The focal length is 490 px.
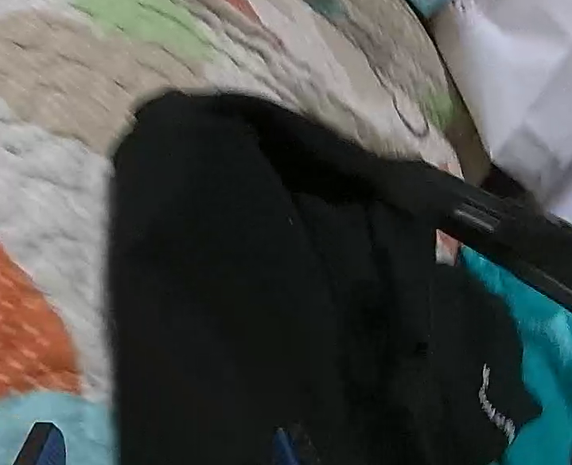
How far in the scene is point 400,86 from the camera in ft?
2.236

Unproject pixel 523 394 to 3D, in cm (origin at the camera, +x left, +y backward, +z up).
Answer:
(-20.8, -36.3, -12.4)

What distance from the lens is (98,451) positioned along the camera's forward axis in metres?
0.125

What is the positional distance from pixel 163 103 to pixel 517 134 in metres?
0.626

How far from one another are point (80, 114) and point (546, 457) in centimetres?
38.8

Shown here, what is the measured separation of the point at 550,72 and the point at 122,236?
26.92 inches

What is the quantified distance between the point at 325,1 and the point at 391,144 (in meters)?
0.256

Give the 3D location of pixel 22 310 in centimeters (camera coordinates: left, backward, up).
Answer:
(7.6, -12.6, -2.2)

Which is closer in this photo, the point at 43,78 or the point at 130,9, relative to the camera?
the point at 43,78

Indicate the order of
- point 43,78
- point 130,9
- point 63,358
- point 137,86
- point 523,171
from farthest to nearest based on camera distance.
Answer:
point 523,171 > point 130,9 > point 137,86 > point 43,78 > point 63,358

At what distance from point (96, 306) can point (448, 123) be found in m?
0.711

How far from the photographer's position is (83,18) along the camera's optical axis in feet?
0.697

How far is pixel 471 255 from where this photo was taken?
46.2 centimetres

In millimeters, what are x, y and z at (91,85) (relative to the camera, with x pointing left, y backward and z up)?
(80, -192, 66)

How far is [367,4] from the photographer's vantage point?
611mm

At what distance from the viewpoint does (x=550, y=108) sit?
63.2cm

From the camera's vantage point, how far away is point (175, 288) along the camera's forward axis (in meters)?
0.148

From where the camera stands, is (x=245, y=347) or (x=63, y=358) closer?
(x=63, y=358)

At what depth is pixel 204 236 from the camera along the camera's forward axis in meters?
0.154

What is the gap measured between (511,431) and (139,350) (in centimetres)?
31.9

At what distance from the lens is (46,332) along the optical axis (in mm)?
129

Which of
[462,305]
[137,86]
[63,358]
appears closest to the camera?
[63,358]

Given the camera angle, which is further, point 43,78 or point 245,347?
point 43,78
